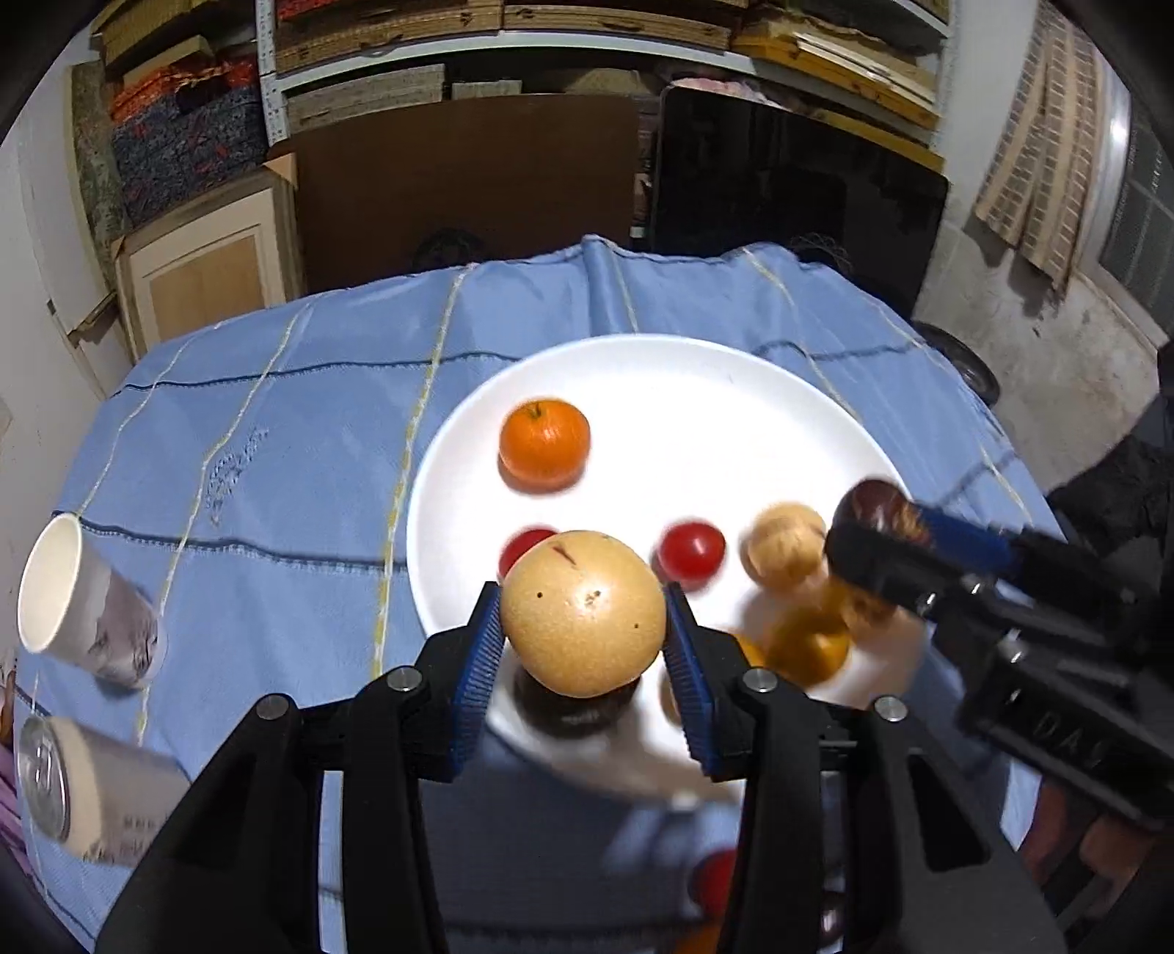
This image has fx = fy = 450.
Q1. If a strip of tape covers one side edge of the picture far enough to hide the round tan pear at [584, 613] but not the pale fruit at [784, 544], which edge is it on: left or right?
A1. left

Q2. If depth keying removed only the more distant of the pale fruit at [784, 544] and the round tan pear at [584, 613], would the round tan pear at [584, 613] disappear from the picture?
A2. no

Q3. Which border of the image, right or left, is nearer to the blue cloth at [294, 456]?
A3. left

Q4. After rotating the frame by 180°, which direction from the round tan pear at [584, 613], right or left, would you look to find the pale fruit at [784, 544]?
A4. left

